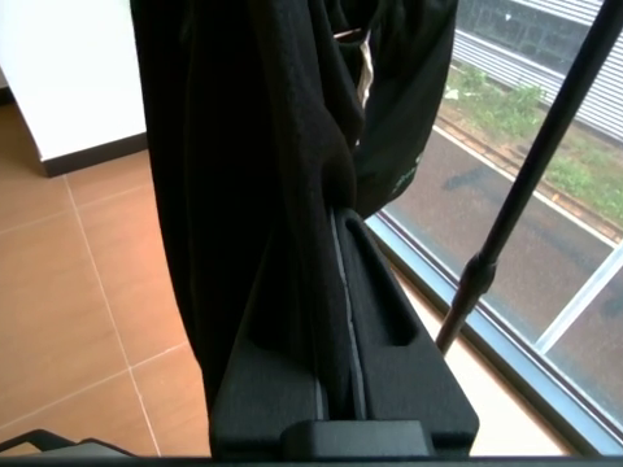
camera distance: the point at (x=367, y=39) less than the point at (x=453, y=152)? True or false? -> True.
How far away does the point at (x=14, y=175) sit from the point where this was shot? [cm] -> Approx. 171 centimeters.
What distance separates the point at (x=543, y=336) from the camera? [cm] -> Approx. 124 centimeters.
Of the point at (x=25, y=313) and the point at (x=1, y=105), which sits deeper in the scene? -> The point at (x=1, y=105).
Looking at this photo, what's the depth of the point at (x=103, y=349)? [cm] -> Approx. 119 centimeters.
Distance between the point at (x=25, y=313) and the point at (x=367, y=39) please
[cm] -> Approx. 132 centimeters.
